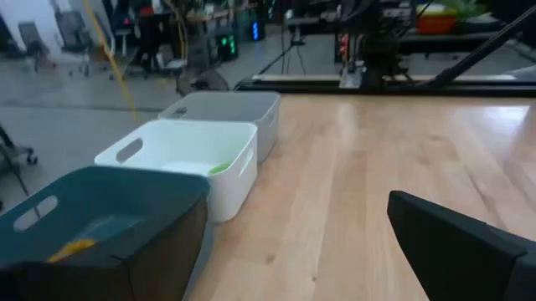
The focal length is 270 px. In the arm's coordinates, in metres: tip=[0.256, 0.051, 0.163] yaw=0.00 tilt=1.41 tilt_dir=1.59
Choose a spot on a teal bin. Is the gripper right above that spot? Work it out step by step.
Teal bin: at (132, 210)
Going straight down, the gripper lands: below the picture
Offset right in the picture ≈ -0.203 m
Offset up in the picture ≈ 0.184 m
Picture right, in the arm's axes = (cos(yaw), sin(yaw)) = (cos(0.00), sin(0.00)) = (1.000, 0.000)
Picture up, in the arm's axes = (-sin(yaw), cos(yaw)) = (0.000, 1.000)
Move = offset right · picture right + offset up · picture up = -0.203 · (1.000, 0.000) + 0.184 · (0.000, 1.000) = (-0.203, 0.184) m
New position = tip + move = (0.256, 0.051) + (-0.203, 0.184) = (0.053, 0.235) m
Distance to move = √((-0.203)² + 0.184²) = 0.274 m
Lined up (within 0.02 m)? 0.274 ≥ 0.02, so no
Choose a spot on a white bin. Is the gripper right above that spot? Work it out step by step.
White bin: at (187, 146)
Going straight down, the gripper lands: below the picture
Offset right in the picture ≈ -0.161 m
Offset up in the picture ≈ 0.315 m
Picture right, in the arm's axes = (cos(yaw), sin(yaw)) = (cos(0.00), sin(0.00)) = (1.000, 0.000)
Picture up, in the arm's axes = (-sin(yaw), cos(yaw)) = (0.000, 1.000)
Move = offset right · picture right + offset up · picture up = -0.161 · (1.000, 0.000) + 0.315 · (0.000, 1.000) = (-0.161, 0.315) m
New position = tip + move = (0.256, 0.051) + (-0.161, 0.315) = (0.095, 0.366) m
Distance to move = √((-0.161)² + 0.315²) = 0.354 m
Lined up (within 0.02 m)? 0.354 ≥ 0.02, so no
